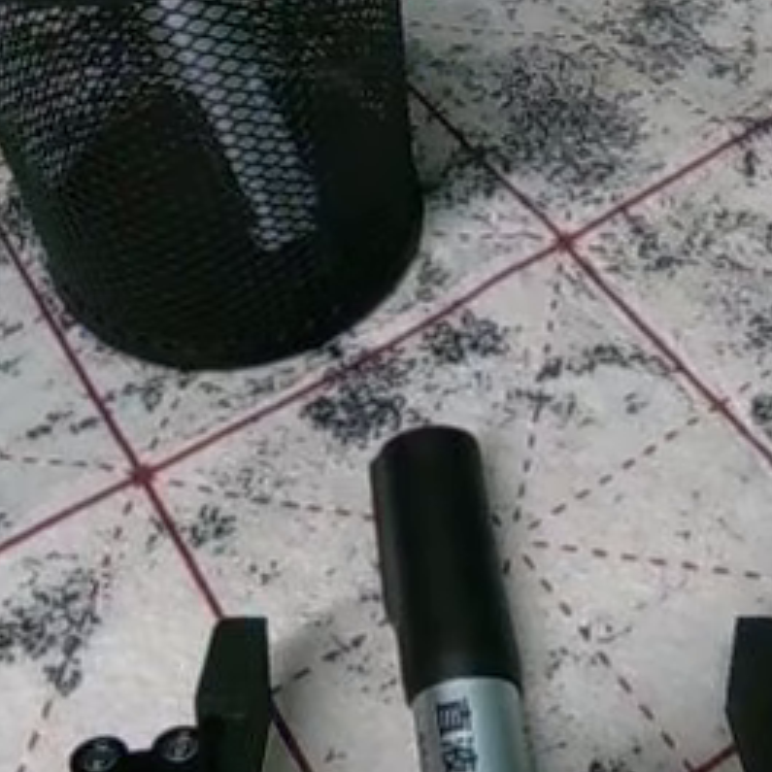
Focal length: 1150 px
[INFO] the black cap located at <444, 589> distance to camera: 0.184 m
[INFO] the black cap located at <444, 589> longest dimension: 0.043 m
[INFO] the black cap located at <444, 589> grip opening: 0.019 m
